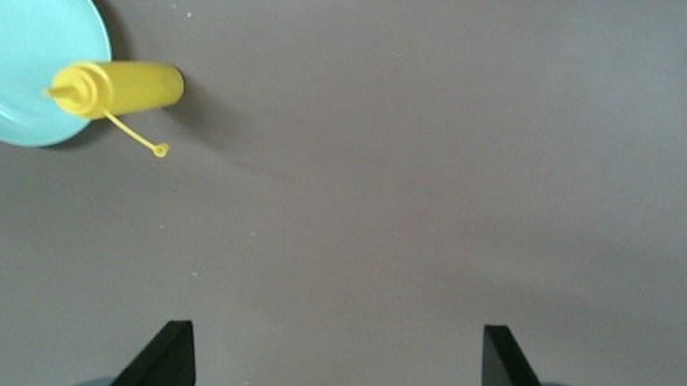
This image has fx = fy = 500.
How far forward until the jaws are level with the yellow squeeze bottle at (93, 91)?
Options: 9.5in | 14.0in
9.5in
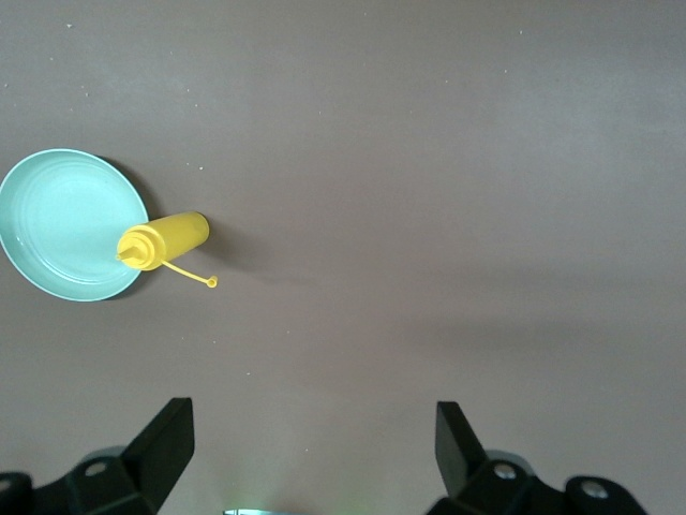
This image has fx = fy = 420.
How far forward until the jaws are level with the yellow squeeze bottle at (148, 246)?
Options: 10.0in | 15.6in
10.0in
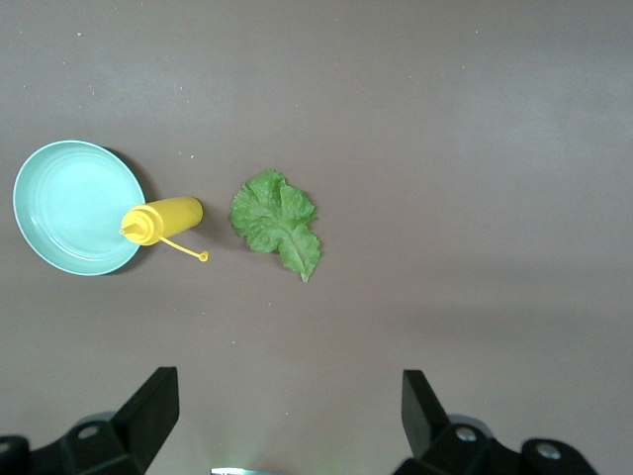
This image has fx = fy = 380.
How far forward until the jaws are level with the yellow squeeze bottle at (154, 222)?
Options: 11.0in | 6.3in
11.0in
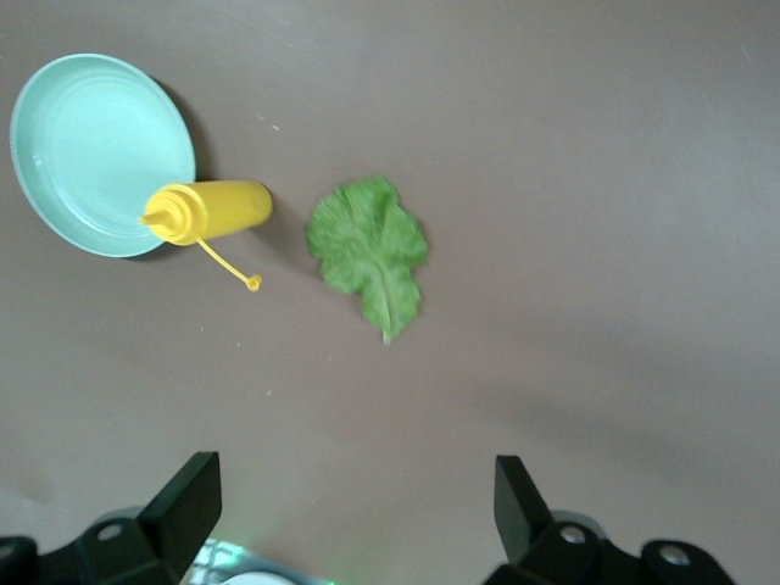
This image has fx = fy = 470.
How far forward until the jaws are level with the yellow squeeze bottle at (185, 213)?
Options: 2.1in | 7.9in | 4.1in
7.9in
